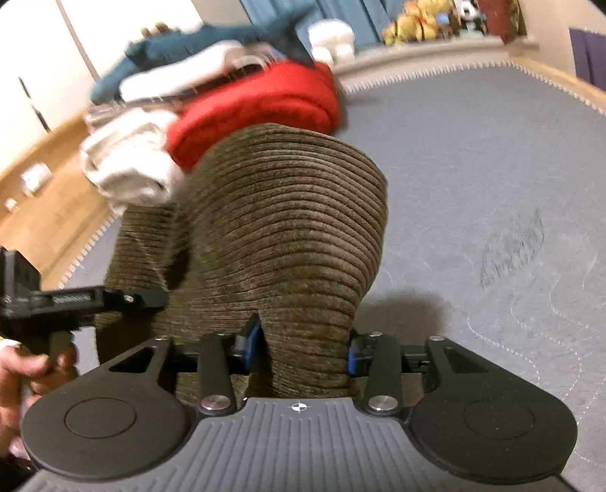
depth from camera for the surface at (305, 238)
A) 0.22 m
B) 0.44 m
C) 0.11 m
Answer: C) 0.11 m
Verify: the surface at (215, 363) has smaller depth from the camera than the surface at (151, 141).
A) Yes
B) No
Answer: A) Yes
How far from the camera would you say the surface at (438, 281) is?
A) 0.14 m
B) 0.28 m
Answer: B) 0.28 m
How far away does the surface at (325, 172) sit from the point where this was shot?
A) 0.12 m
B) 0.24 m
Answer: A) 0.12 m
